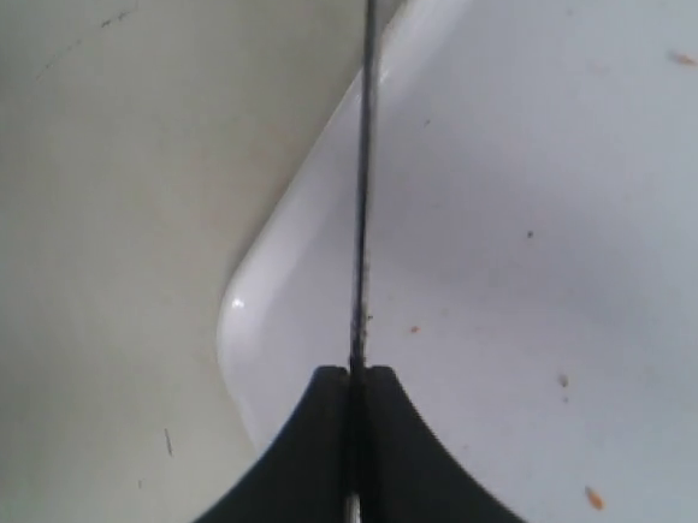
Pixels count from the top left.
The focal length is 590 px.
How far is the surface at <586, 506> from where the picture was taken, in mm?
It's about 151mm away.
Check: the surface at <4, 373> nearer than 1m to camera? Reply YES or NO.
YES
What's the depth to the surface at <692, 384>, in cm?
About 14cm from the camera.
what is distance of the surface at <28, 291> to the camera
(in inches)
I'd estimate 18in.
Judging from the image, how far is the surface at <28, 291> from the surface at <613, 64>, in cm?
Straight line: 43cm.
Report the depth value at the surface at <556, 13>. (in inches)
It's 7in away.
